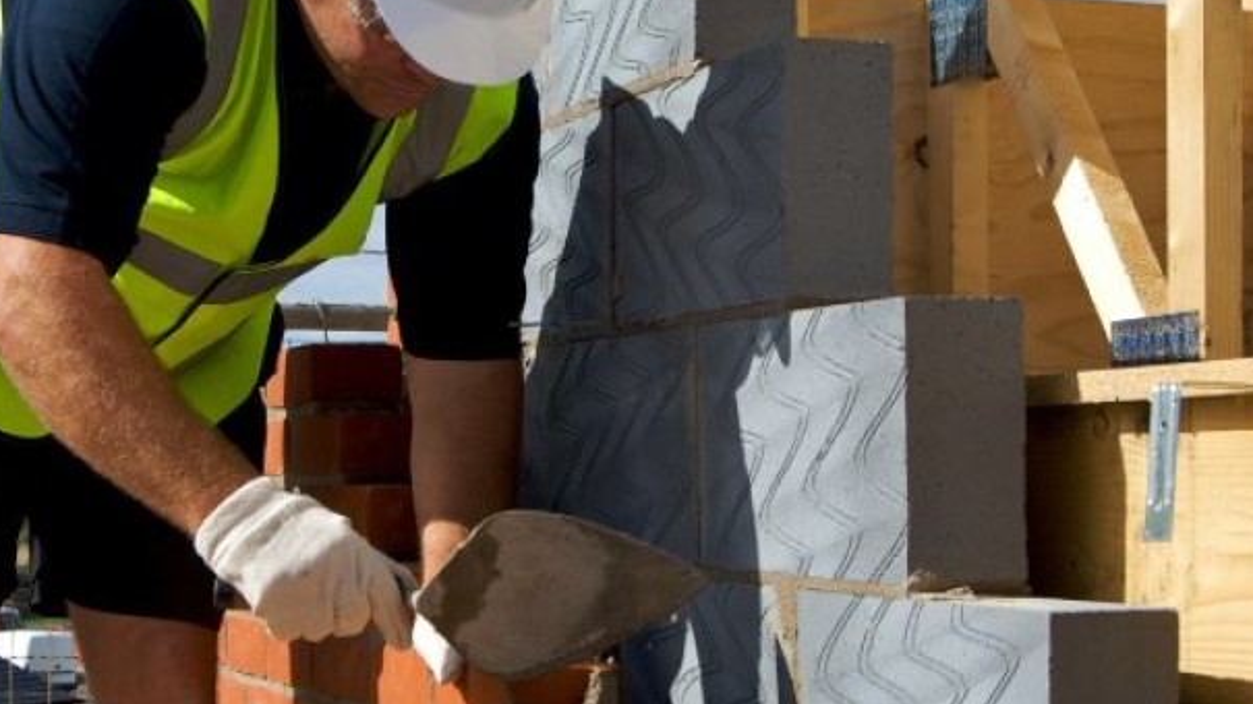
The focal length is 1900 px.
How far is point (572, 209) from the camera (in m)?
2.74
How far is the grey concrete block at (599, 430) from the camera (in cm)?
259.0
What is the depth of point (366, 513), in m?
3.03
